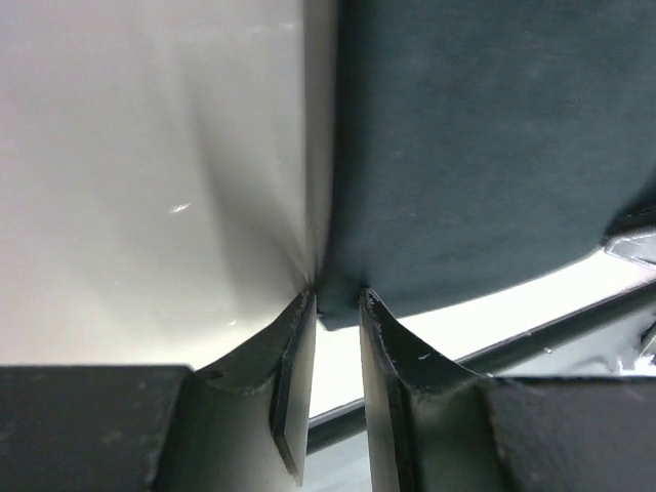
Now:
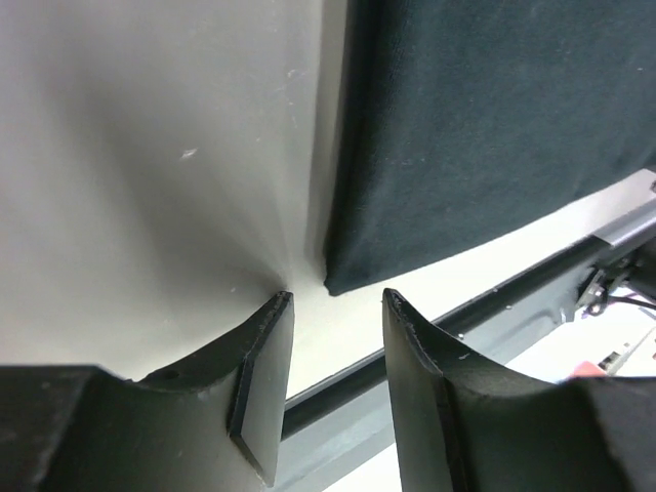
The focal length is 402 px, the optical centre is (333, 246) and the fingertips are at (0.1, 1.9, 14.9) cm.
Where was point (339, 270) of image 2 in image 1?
[332, 305]
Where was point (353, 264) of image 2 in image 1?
[343, 302]
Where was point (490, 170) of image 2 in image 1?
[500, 222]
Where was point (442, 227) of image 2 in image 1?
[445, 274]
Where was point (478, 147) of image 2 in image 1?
[481, 201]
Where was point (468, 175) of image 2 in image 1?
[473, 228]
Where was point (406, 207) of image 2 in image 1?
[399, 256]
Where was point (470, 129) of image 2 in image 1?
[470, 185]
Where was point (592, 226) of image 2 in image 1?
[649, 273]
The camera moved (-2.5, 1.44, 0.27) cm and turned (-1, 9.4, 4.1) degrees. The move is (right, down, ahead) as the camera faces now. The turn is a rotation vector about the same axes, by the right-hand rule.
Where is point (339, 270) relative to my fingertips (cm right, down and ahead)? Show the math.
Same point in image 1: (332, 305)
Lens distortion: small
Without the rotation = (332, 305) rotated by (1, -9.4, -4.1) degrees = (270, 301)
Disparity in x = 270 - 339 = -69 px
Pixels from centre = 270 - 333 = -63 px
Depth = (focal length * move right - pixels from centre * move ahead) / disparity = (402 * (-2.5) - (-63) * 0.27) / (-69) = (-1005 - (-17.01)) / (-69) = -987.99 / (-69) = 14.3 cm
Right of the camera = (x - centre x) * depth / focal length = (339 - 333) * 14.3 / 402 = 0.2 cm
Down from the camera = (y - centre y) * depth / focal length = (270 - 246) * 14.3 / 402 = 0.9 cm
From the fingertips = (right, down, depth) - fingertips = (0.2, 0.9, 14.3) - (0.1, 1.9, 14.9) = (0.1, -1.0, -0.6) cm
Between the fingers? maybe
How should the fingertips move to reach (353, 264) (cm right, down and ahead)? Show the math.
Same point in image 1: (343, 302)
Lens distortion: small
Without the rotation = (343, 302) rotated by (1, -9.4, -4.1) degrees = (281, 297)
Disparity in x = 281 - 353 = -72 px
Pixels from centre = 281 - 333 = -52 px
Depth = (focal length * move right - pixels from centre * move ahead) / disparity = (402 * (-2.5) - (-52) * 0.27) / (-72) = (-1005 - (-14.04)) / (-72) = -990.96 / (-72) = 13.8 cm
Right of the camera = (x - centre x) * depth / focal length = (353 - 333) * 13.8 / 402 = 0.7 cm
Down from the camera = (y - centre y) * depth / focal length = (264 - 246) * 13.8 / 402 = 0.6 cm
From the fingertips = (right, down, depth) - fingertips = (0.7, 0.6, 13.8) - (0.1, 1.9, 14.9) = (0.6, -1.3, -1.1) cm
Between the fingers? maybe
